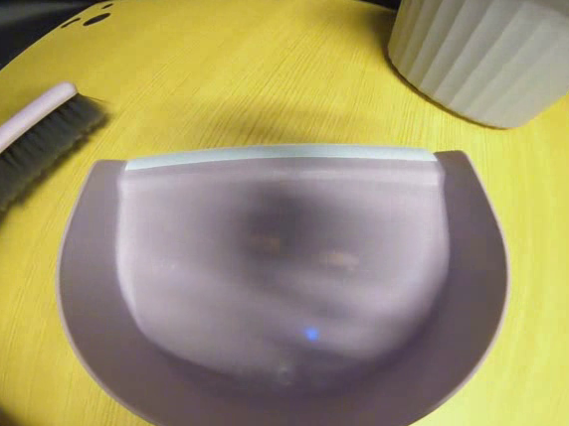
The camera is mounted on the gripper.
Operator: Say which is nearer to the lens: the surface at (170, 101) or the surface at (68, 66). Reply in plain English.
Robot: The surface at (170, 101) is nearer the lens.
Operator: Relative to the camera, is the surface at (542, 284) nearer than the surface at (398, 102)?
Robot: yep
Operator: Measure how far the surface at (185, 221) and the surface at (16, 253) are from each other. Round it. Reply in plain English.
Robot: Estimated: 0.15 metres.
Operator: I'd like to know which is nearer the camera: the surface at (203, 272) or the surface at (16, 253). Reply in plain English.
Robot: The surface at (203, 272) is nearer the lens.
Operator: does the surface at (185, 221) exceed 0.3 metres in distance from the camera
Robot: nope
